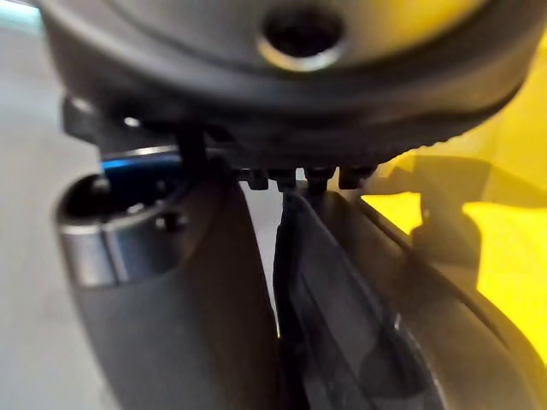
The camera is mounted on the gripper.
Find the distance between the point at <460, 331> and the camera.
1. 3.6 cm 2. 7.6 cm 3. 15.9 cm
2.
Range to the point at <58, 68>?
1. 21.5 cm 2. 2.8 cm 3. 5.6 cm 4. 10.9 cm
3.
How far is the point at <467, 322> from me, looking through this camera?
1. 8.0 cm 2. 12.0 cm
1.
Is the point at <392, 213> less than 20 cm out from the lens?
1. Yes 2. No
1.
Tell me: the point at <126, 171> or the point at <463, 274>, which is nearer the camera?
1. the point at <126, 171> 2. the point at <463, 274>
1.
depth from camera for the point at <450, 273>
1. 11.1 cm 2. 7.3 cm
1.
